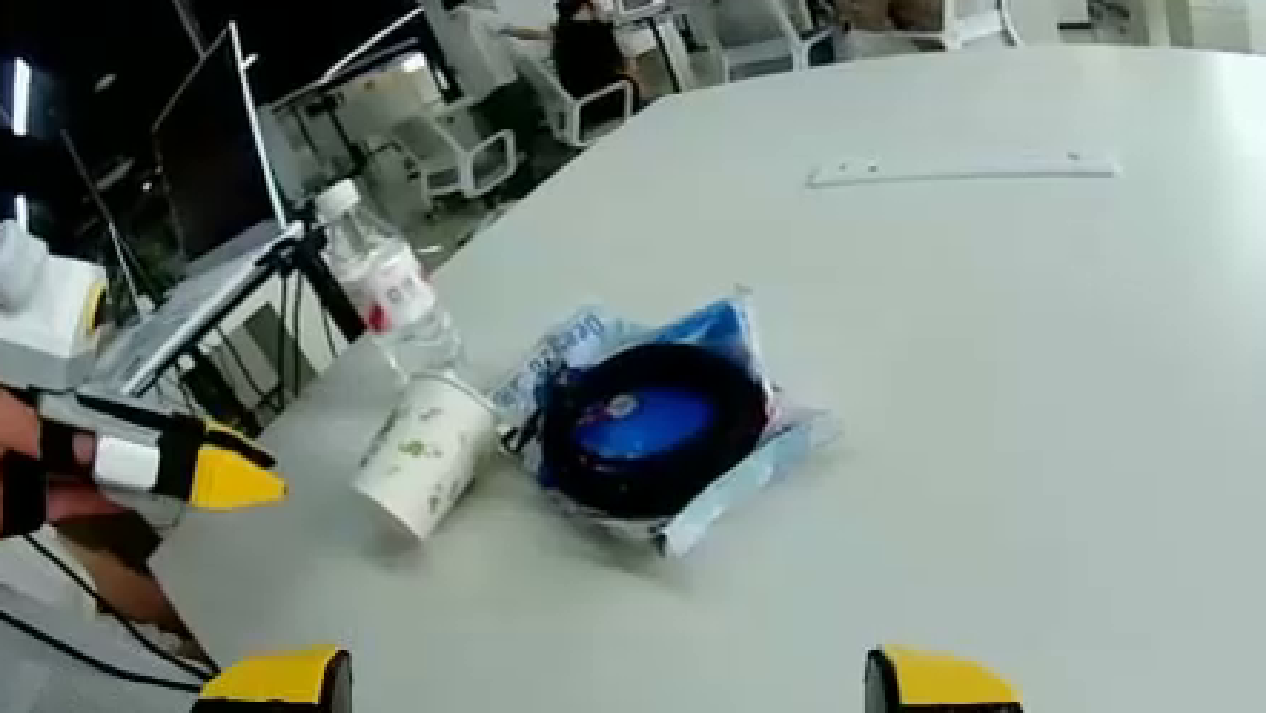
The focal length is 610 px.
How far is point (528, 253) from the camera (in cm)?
63.6
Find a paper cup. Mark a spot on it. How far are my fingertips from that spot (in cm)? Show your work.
Where the fingertips would meet: pixel (643, 633), depth ≈ 12.8 cm
Paper cup: pixel (422, 462), depth ≈ 30.6 cm
Forward = object depth − fingertip depth = 30.6 − 12.8 = 17.8 cm
Right of the fingertips ≈ -10.0 cm
Down from the fingertips ≈ -1.6 cm
Distance = √(forward² + right² + down²) = √(17.8² + (-10.0)² + (-1.6)²) = 20.5 cm
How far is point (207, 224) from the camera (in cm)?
63.7
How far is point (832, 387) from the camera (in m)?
0.29
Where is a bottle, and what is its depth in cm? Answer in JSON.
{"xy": [376, 267], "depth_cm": 40.3}
